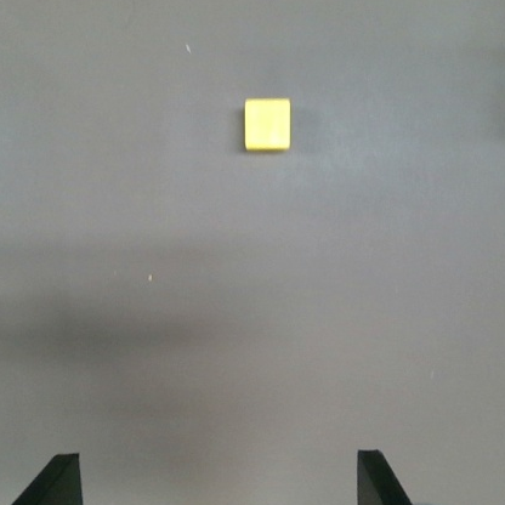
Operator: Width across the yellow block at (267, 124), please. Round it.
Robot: 5 centimetres
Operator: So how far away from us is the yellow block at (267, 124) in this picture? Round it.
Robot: 51 centimetres
